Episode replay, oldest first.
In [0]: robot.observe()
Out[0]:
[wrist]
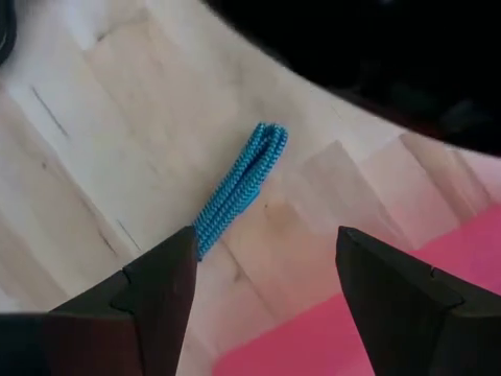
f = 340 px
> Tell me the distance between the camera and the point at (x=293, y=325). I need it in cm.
20
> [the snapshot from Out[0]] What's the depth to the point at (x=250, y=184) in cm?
18
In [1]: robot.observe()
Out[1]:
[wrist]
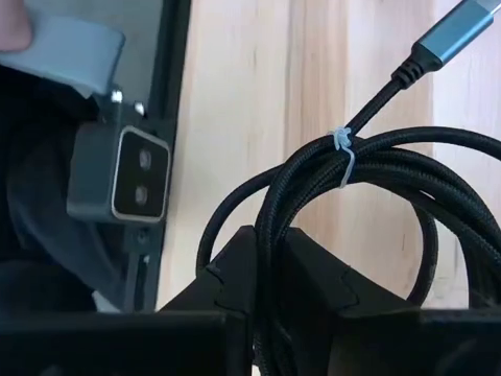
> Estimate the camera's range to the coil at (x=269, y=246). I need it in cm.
9
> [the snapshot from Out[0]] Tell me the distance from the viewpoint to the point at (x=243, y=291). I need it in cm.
20
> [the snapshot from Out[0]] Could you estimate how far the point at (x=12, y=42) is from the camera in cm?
17
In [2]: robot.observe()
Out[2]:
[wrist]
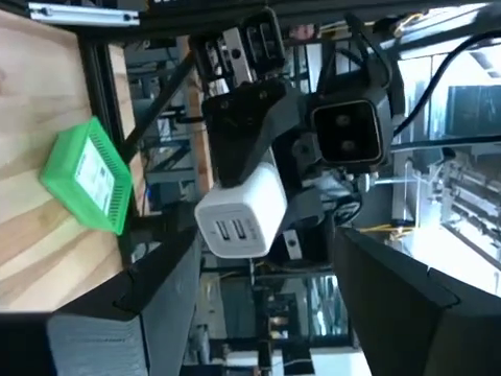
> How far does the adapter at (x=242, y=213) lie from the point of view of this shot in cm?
14
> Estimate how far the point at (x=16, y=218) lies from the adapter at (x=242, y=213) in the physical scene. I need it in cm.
36
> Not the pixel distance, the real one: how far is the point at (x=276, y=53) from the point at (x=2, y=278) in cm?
37
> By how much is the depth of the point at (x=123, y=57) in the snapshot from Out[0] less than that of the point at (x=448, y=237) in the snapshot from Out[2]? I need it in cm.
351
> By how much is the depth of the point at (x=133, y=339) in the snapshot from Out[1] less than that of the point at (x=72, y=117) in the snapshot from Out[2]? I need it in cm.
47
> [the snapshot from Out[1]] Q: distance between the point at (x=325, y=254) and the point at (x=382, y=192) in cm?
10
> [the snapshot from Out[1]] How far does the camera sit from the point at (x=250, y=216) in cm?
19
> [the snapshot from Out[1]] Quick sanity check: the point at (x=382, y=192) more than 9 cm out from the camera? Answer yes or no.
Yes
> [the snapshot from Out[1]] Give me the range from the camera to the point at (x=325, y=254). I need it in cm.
8
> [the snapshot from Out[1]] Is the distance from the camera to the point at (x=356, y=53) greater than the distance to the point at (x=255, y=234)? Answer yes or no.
Yes
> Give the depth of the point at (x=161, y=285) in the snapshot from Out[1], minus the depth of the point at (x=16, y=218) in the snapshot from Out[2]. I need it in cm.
-19
